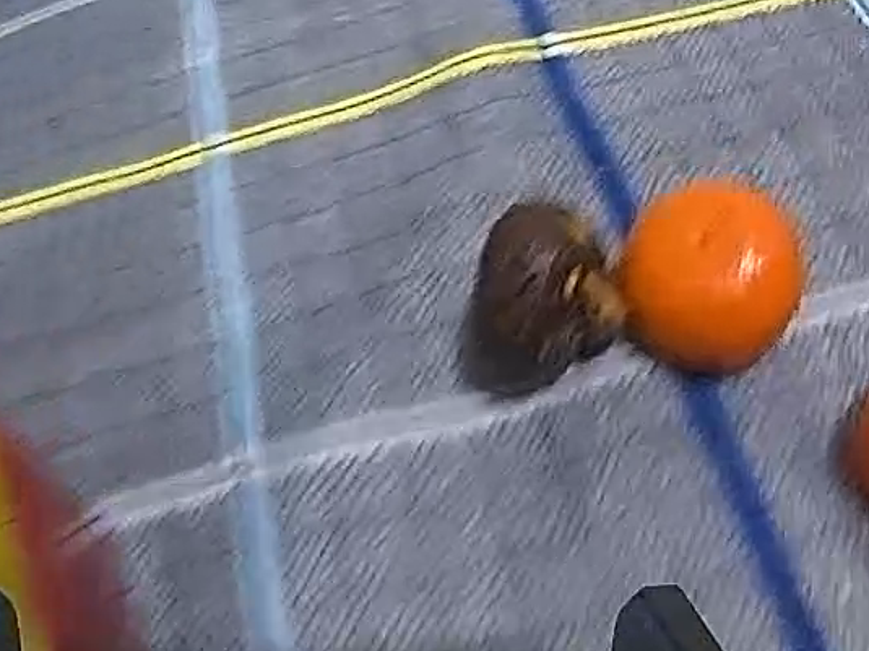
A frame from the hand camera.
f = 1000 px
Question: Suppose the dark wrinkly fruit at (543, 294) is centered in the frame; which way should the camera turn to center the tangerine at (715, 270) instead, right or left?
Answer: right

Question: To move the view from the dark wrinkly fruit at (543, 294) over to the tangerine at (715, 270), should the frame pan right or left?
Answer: right

